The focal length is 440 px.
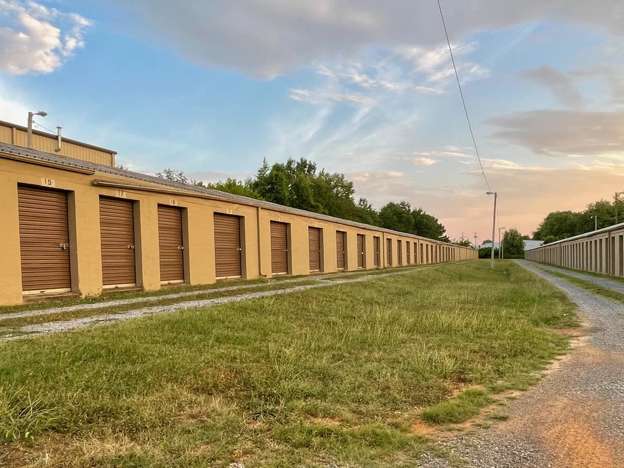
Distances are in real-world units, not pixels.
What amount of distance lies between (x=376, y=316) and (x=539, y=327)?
354 centimetres

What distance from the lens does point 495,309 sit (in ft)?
39.1

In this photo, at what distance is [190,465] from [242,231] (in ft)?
52.3

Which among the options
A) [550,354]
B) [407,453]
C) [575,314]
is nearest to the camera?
[407,453]

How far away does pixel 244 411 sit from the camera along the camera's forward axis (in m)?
4.49

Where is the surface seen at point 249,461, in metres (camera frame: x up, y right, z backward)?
(-1.77, -0.48, -3.39)

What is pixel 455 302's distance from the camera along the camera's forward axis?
13344 millimetres

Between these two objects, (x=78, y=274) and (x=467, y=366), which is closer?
(x=467, y=366)

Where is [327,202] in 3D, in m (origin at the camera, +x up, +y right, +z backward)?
(4.57, 2.31, -63.34)

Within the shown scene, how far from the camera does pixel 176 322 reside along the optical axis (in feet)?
24.5

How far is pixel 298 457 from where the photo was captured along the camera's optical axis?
3453mm

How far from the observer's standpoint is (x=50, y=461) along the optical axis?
325cm

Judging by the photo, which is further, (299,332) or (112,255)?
(112,255)

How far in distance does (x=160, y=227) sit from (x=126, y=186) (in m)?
2.09

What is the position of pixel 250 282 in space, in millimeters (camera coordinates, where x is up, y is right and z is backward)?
(-1964, -2464, -17500)

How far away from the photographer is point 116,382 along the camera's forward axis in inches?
187

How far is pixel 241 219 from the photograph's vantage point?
19.0 metres

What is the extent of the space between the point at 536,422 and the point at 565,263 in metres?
59.2

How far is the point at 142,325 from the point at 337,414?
4.09 metres

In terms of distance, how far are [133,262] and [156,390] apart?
10.1 m

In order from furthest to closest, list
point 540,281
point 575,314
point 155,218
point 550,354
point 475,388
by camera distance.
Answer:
point 540,281 → point 155,218 → point 575,314 → point 550,354 → point 475,388

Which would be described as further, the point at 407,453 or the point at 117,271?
the point at 117,271

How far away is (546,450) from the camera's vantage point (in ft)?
11.7
